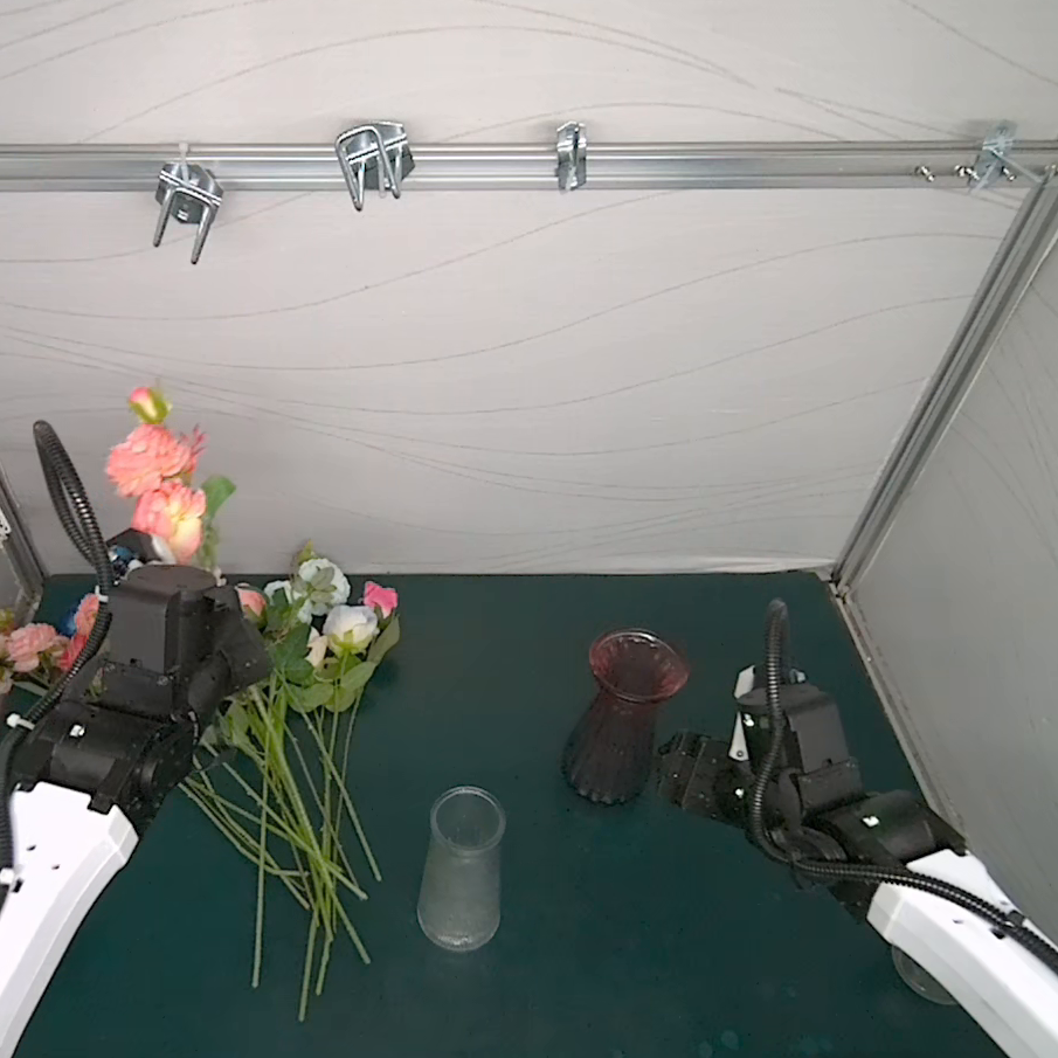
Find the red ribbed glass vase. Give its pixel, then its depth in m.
(613, 766), 0.950 m
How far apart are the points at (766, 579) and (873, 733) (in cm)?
27.8
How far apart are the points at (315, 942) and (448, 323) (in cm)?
69.3
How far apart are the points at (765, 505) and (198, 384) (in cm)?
77.6
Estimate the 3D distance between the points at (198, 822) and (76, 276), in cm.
62.4
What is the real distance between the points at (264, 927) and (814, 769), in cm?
56.3
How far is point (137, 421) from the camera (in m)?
0.74
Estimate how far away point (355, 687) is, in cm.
110.2
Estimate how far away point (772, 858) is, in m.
0.59
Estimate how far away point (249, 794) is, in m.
0.98
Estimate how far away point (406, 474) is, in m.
1.14
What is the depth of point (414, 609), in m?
1.18
